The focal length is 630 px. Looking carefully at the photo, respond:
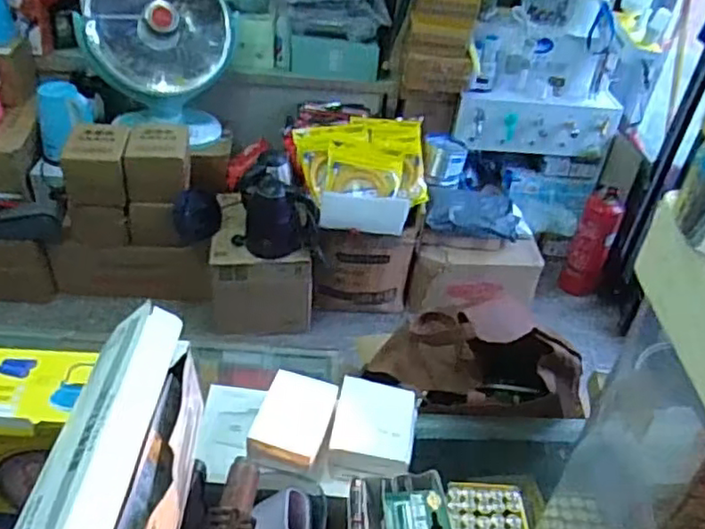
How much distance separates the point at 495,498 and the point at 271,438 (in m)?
0.231

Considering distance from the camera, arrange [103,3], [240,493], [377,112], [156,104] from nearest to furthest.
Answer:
[240,493]
[103,3]
[156,104]
[377,112]

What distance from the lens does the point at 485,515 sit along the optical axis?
0.617 meters

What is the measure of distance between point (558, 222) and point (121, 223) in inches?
65.38

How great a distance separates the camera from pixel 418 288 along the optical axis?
220.3cm

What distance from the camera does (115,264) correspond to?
208.6 centimetres

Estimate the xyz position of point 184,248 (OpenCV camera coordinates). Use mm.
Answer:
(-549, -54, 2077)

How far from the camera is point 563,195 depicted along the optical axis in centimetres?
255.8

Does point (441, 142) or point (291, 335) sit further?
point (441, 142)

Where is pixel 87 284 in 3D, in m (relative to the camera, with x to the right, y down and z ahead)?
(-0.886, 0.067, 2.122)

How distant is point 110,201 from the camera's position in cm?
193.8

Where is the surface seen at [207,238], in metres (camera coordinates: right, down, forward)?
(-0.471, -0.085, 2.065)

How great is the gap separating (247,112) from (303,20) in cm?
42.0

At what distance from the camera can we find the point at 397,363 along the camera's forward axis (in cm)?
98.0

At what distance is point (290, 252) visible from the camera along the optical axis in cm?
193.8

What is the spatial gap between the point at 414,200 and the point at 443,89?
20.53 inches

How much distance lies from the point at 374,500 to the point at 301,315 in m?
1.491

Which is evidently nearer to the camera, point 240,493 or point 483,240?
point 240,493

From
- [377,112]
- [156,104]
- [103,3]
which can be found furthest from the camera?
[377,112]

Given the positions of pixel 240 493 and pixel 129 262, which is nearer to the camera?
pixel 240 493

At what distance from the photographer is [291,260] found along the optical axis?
76.93 inches

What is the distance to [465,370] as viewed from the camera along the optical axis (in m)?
1.002

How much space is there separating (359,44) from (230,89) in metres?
0.520
